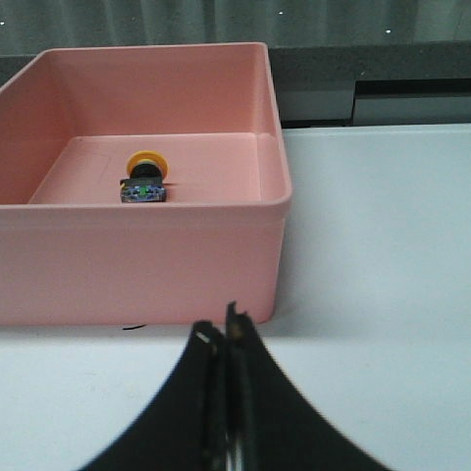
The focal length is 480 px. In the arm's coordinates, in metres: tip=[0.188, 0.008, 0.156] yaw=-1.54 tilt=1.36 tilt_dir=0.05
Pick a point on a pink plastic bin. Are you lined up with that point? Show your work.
Pink plastic bin: at (99, 265)
Where the gripper would land if it went straight down: below the picture
Offset right in the picture ≈ -0.079 m
Offset up in the picture ≈ 0.146 m
Picture right, in the arm's axes = (cos(yaw), sin(yaw)) = (cos(-1.54), sin(-1.54)) = (0.031, -1.000)
Picture up, in the arm's axes = (-sin(yaw), cos(yaw)) = (1.000, 0.031)
Move = offset right × picture right + offset up × picture up = -0.079 × (0.031, -1.000) + 0.146 × (1.000, 0.031) = (0.144, 0.084) m
Target = tip + move = (0.188, 0.008) + (0.144, 0.084) = (0.332, 0.092) m
Distance to move = √(0.144² + 0.084²) = 0.167 m
Lined up (within 0.02 m)? 0.167 ≥ 0.02, so no
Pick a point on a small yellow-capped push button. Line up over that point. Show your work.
Small yellow-capped push button: at (144, 178)
Where the gripper would land if it went straight down: below the picture
Offset right in the picture ≈ -0.075 m
Offset up in the picture ≈ 0.301 m
Picture right, in the arm's axes = (cos(yaw), sin(yaw)) = (cos(-1.54), sin(-1.54)) = (0.031, -1.000)
Picture up, in the arm's axes = (-sin(yaw), cos(yaw)) = (1.000, 0.031)
Move = offset right × picture right + offset up × picture up = -0.075 × (0.031, -1.000) + 0.301 × (1.000, 0.031) = (0.299, 0.084) m
Target = tip + move = (0.188, 0.008) + (0.299, 0.084) = (0.487, 0.092) m
Distance to move = √(0.299² + 0.084²) = 0.311 m
Already lined up (within 0.02 m)? 0.311 ≥ 0.02, so no
